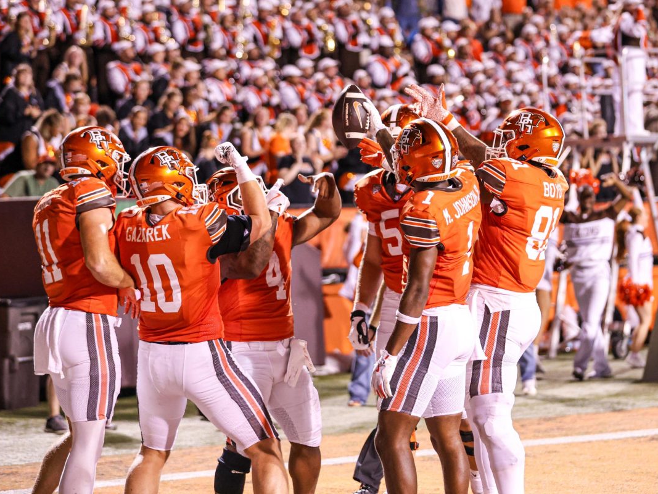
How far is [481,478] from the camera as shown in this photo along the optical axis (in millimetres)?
11150

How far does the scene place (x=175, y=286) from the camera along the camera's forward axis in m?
9.53

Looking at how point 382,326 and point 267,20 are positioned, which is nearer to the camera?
point 382,326

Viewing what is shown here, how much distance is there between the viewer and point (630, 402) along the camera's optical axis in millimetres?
19166

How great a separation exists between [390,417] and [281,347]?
4.02ft

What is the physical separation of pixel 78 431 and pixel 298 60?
26956 mm

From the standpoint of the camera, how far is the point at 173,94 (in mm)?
27282

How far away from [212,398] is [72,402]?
102 cm

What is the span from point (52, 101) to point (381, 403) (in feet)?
58.1

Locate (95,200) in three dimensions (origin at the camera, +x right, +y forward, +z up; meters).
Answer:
(-1.22, 10.06, 0.24)

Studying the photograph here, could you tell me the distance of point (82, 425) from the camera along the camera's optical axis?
997 cm

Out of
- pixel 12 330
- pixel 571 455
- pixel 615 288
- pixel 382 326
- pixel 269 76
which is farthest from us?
pixel 269 76

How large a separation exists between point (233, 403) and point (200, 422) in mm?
8818

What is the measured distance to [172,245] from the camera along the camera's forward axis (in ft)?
30.9

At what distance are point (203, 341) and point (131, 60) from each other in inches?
839

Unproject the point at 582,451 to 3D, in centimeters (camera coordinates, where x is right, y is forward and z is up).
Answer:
(197, 1491, -159)

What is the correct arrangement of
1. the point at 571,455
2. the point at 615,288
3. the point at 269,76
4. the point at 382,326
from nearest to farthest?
the point at 382,326 → the point at 571,455 → the point at 615,288 → the point at 269,76

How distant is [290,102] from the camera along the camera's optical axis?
33.2 meters

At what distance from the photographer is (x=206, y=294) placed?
973 centimetres

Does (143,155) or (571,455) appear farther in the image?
(571,455)

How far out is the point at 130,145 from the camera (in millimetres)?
25926

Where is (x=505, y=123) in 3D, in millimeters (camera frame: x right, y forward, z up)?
(1049, 11391, 732)

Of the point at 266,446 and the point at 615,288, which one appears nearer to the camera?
the point at 266,446
